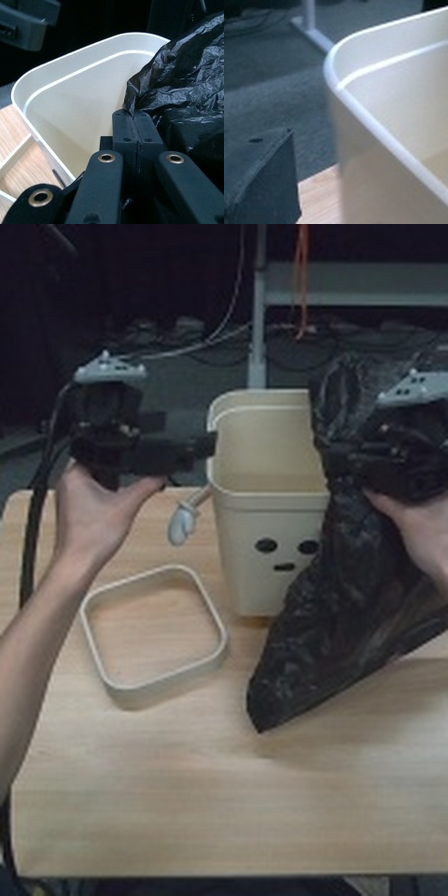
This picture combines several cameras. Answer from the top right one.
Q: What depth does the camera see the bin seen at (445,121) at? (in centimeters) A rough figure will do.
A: 25 centimeters
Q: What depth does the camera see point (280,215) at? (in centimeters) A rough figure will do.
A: 9 centimeters
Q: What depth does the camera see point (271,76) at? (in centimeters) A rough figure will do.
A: 176 centimeters
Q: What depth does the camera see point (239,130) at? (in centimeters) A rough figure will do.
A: 149 centimeters
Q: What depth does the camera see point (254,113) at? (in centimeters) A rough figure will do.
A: 157 centimeters
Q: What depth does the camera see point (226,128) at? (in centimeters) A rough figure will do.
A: 150 centimeters
